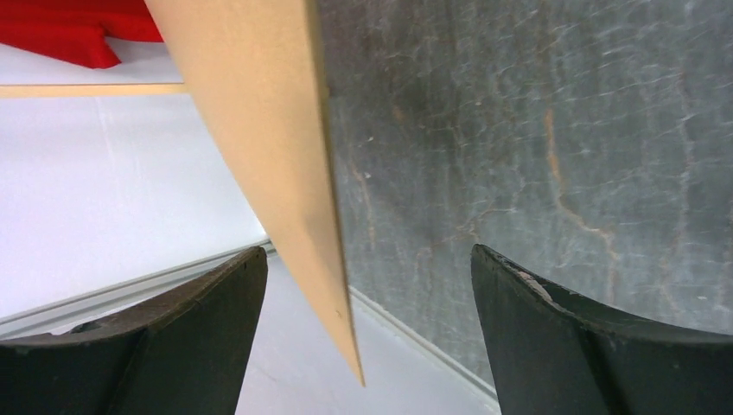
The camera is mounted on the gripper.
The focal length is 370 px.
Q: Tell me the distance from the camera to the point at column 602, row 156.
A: 26.7 cm
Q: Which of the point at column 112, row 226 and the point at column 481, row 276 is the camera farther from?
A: the point at column 112, row 226
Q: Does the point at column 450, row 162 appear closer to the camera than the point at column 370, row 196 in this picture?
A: yes
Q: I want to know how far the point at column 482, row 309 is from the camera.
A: 13.4 cm
